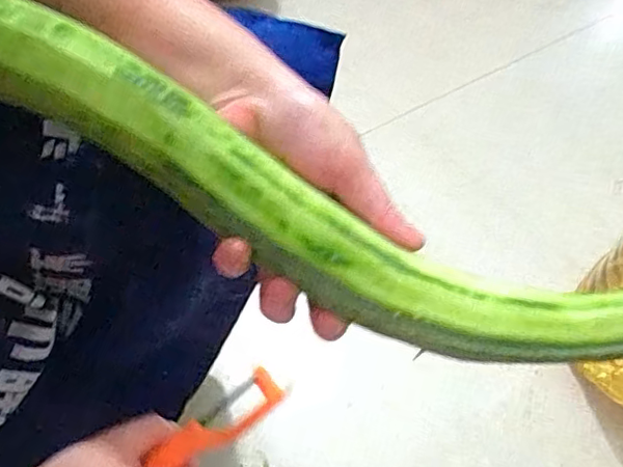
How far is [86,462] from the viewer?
36.8cm

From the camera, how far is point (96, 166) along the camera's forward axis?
1.267 feet

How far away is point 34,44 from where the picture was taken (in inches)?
9.70

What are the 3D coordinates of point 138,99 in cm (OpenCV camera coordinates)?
(-7.6, -6.0, 25.6)

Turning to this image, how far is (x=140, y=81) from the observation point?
0.846ft

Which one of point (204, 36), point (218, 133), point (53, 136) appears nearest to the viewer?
point (218, 133)

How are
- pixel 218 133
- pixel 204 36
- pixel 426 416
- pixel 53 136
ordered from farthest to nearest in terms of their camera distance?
pixel 426 416 → pixel 53 136 → pixel 204 36 → pixel 218 133

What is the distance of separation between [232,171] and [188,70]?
71 millimetres

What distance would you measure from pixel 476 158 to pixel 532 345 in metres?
0.870

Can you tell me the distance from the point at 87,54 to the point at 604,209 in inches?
40.14

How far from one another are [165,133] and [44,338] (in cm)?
26.6

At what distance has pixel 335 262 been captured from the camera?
0.268 meters

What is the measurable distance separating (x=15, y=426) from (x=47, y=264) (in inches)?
5.44

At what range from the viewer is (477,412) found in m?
0.812

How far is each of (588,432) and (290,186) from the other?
0.716 metres

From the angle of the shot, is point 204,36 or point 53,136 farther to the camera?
point 53,136

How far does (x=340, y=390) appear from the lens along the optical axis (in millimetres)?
799

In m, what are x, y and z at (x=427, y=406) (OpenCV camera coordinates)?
(0.153, 0.227, 0.809)

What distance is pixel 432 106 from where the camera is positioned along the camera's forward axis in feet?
3.780

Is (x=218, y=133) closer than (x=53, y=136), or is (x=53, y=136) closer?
(x=218, y=133)

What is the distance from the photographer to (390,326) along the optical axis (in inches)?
10.91

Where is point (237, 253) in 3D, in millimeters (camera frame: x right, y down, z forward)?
(-34, 8, 268)

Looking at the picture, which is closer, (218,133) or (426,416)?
(218,133)
